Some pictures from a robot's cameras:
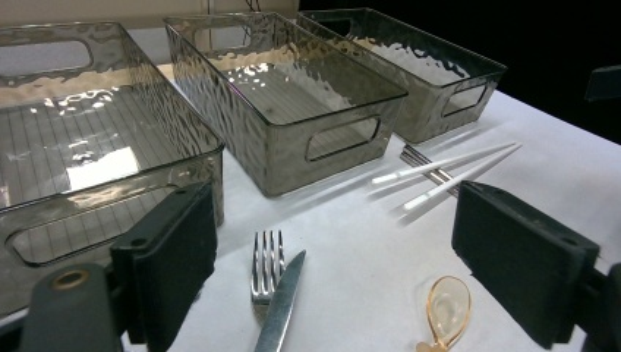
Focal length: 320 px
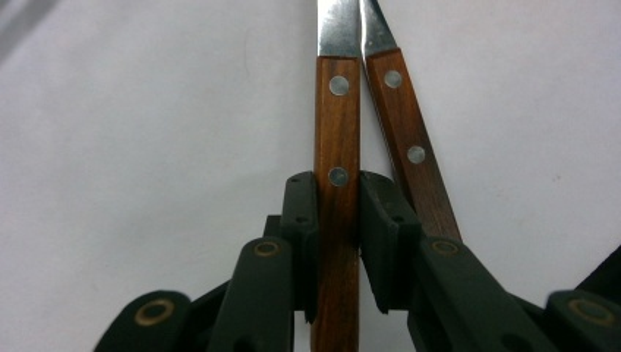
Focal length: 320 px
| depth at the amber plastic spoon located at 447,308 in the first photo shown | 22 centimetres |
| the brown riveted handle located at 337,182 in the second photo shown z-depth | 9 centimetres |
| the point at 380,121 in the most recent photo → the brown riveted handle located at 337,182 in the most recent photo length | 4 centimetres |
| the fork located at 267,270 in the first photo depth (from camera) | 22 centimetres |
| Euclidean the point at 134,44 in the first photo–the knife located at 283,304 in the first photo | 28 centimetres |
